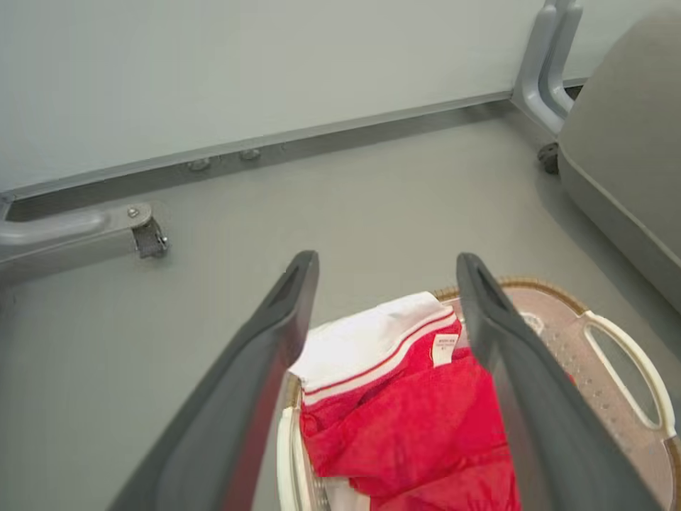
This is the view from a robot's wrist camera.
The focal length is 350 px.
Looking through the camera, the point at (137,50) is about 46.2 cm away.
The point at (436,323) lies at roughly 33.0 cm from the camera.
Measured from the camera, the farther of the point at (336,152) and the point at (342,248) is the point at (336,152).
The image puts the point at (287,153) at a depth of 69.7 cm.
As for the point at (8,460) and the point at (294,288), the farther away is the point at (8,460).
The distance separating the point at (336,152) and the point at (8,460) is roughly 64.5 cm.
